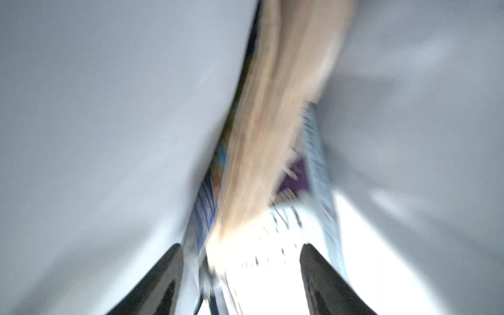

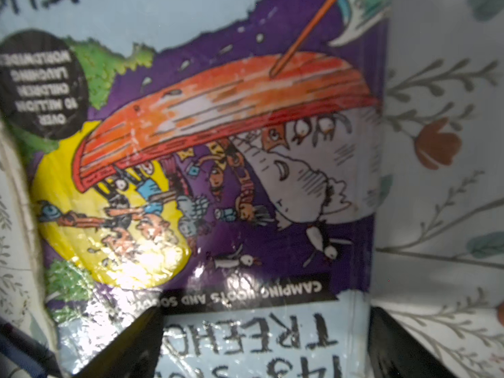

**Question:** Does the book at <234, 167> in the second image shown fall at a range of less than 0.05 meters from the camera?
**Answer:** No.

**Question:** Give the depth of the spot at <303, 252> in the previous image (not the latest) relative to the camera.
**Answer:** Around 0.092 meters.

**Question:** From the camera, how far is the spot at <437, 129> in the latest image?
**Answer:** Around 0.079 meters.

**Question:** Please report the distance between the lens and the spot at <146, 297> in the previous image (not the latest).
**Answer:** Around 0.061 meters.

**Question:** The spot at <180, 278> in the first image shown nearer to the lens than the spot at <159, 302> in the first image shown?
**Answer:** No.

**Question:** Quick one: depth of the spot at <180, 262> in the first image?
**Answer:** Around 0.090 meters.

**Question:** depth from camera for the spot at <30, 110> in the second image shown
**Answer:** Around 0.080 meters.

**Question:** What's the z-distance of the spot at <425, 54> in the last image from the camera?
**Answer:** Around 0.075 meters.

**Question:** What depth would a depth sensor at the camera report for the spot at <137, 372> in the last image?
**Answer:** Around 0.083 meters.

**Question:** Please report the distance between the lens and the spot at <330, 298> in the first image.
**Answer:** Around 0.066 meters.

